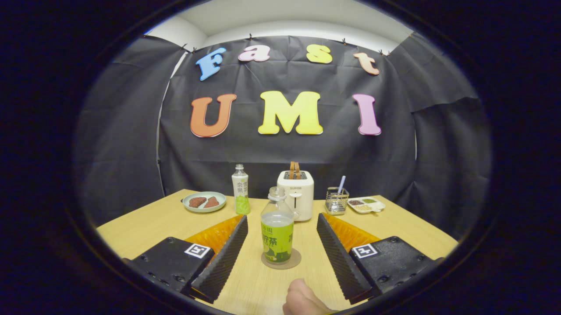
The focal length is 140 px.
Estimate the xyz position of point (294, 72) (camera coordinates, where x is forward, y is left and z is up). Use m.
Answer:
(0.714, -0.064, 0.626)

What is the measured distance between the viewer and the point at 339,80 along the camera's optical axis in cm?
70.7

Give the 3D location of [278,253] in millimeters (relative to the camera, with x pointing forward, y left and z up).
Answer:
(228, 12, -221)

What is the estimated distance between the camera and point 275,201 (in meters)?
0.247

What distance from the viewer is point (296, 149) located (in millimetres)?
735

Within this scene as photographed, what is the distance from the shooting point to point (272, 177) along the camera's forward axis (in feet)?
2.436

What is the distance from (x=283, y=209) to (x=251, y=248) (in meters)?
0.189

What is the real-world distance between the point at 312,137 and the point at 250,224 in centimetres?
55.9

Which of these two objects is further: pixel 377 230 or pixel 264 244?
pixel 377 230

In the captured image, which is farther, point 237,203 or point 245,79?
point 245,79

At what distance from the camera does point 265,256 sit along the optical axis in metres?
0.243

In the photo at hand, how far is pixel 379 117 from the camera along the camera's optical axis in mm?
684

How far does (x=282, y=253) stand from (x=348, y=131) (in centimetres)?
72.6

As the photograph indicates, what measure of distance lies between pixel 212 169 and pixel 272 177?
361 millimetres

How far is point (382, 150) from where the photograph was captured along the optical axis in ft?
2.284

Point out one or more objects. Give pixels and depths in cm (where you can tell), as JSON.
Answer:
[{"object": "pale plate", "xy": [204, 201], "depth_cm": 55.7}, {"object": "divided dish", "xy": [366, 205], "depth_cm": 50.7}, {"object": "bottle", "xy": [277, 229], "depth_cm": 22.1}, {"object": "round coaster", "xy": [292, 261], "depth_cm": 24.1}, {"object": "small wire basket", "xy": [336, 201]}, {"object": "tabletop", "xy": [144, 227]}]

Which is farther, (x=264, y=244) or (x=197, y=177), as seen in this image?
(x=197, y=177)

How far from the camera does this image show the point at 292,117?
734 mm
